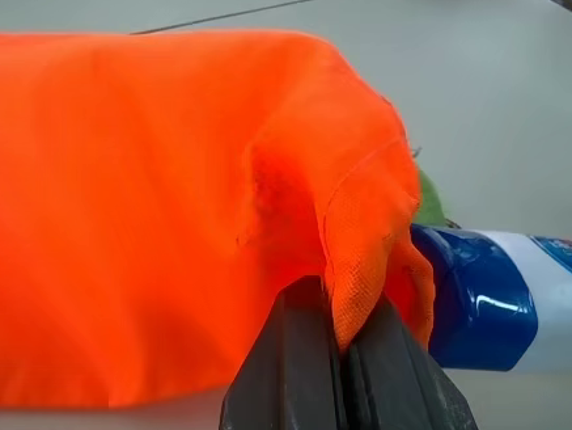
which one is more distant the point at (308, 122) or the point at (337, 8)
point at (337, 8)
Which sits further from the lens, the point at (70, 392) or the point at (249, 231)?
point at (70, 392)
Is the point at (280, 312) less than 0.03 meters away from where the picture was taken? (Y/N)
N.
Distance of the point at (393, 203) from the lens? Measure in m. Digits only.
0.079
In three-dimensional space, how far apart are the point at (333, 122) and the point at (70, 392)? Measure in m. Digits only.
0.103
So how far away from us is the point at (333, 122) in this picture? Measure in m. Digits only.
0.095
